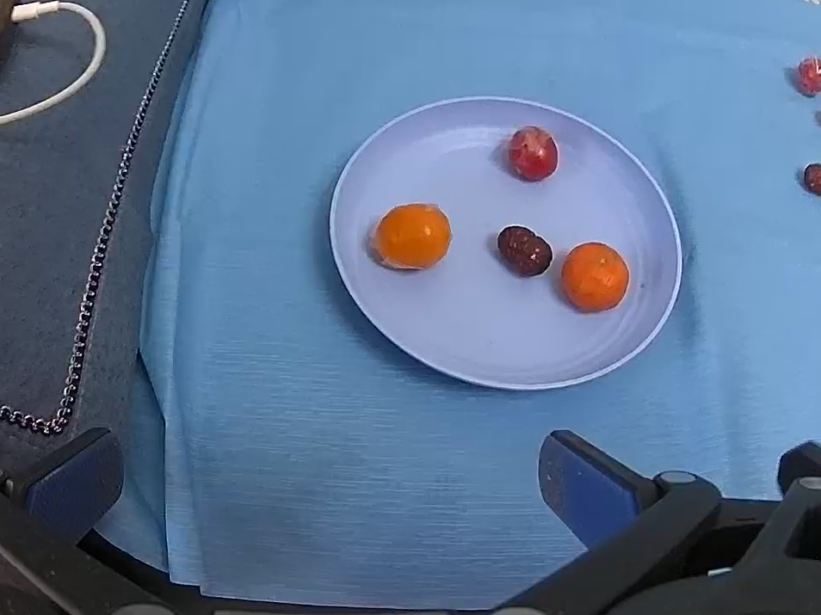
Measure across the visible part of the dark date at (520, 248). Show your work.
True span ~ 3.2 cm
Edge pixels: (502, 230), (543, 271)
Span in the image = sqrt((543 - 502)**2 + (271 - 230)**2) = 58 px
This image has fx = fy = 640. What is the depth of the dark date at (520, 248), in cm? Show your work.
Depth = focal length * true span / span in the image = 640 * 3.2 / 58 = 35.3 cm
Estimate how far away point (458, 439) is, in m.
0.296
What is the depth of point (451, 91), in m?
0.426
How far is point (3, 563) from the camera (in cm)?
6.6
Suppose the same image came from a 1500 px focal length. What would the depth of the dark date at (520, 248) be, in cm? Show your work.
Depth = focal length * true span / span in the image = 1500 * 3.2 / 58 = 82.8 cm
